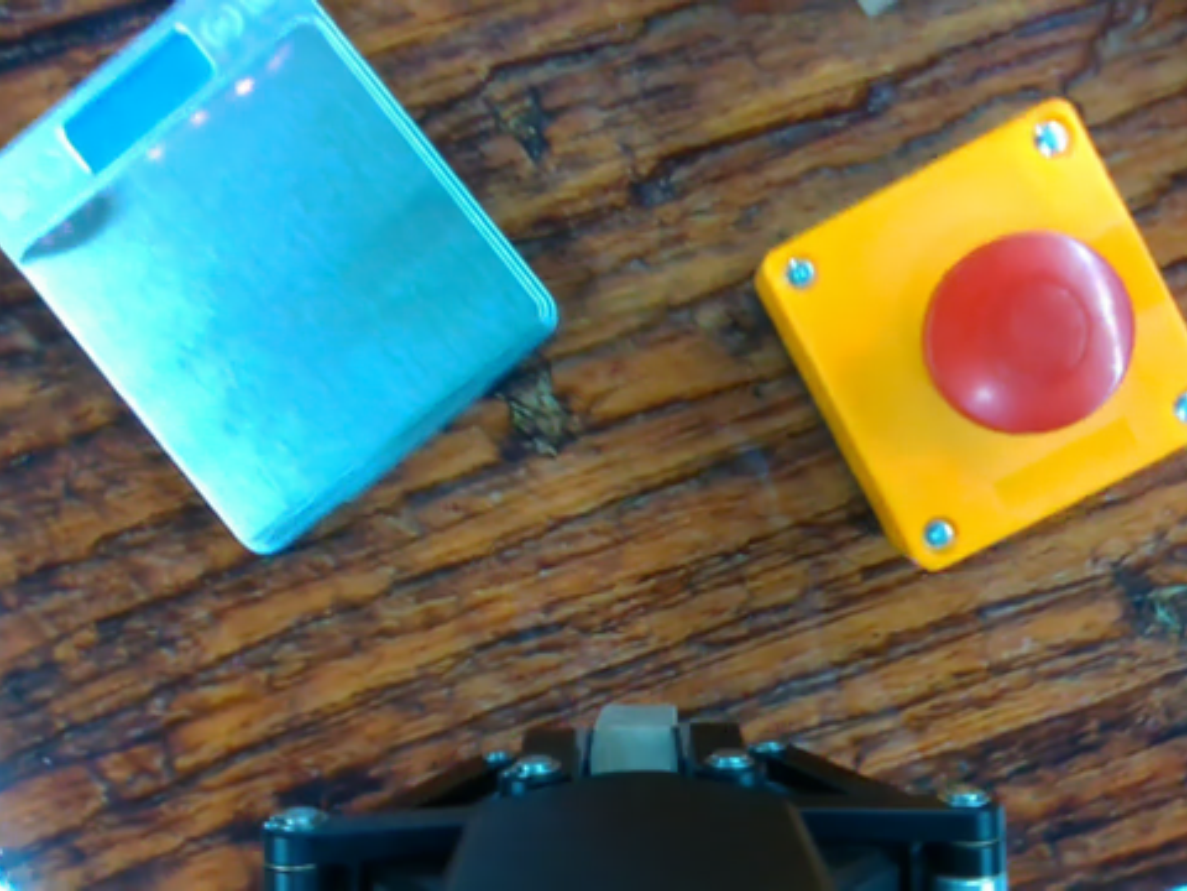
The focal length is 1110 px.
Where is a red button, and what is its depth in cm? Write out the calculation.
Position in the image: (1029, 337)
Edges: (926, 332), (1133, 332)
Span in the image = 1133 - 926 = 207 px
Physical span ≈ 3.8 cm
Distance from the camera = focal length × physical span / span in the image = 1110 × 3.8 / 207 = 20.4 cm
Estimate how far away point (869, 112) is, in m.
0.290
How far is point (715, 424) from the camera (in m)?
0.296
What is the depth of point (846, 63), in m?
0.290
